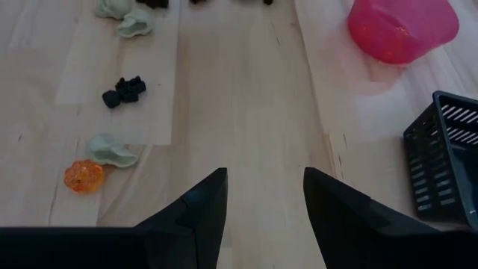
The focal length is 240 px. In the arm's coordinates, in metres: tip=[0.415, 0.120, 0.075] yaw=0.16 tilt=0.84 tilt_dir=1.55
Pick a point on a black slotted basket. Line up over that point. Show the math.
Black slotted basket: at (441, 137)
Where the gripper would land: (234, 209)
Gap right in the picture ≈ 0.156 m
Gap up in the picture ≈ 0.051 m
Picture right, in the arm's axes = (cos(yaw), sin(yaw)) = (cos(0.16), sin(0.16)) = (0.987, 0.159)
Picture up, in the arm's axes = (-sin(yaw), cos(yaw)) = (-0.159, 0.987)
Move = gap right × picture right + gap up × picture up = 0.156 × (0.987, 0.159) + 0.051 × (-0.159, 0.987) = (0.146, 0.075) m
Target = tip + move = (0.415, 0.120) + (0.146, 0.075) = (0.561, 0.195) m
Distance to move = √(0.146² + 0.075²) = 0.164 m
Already lined up (within 0.02 m)? 0.164 ≥ 0.02, so no
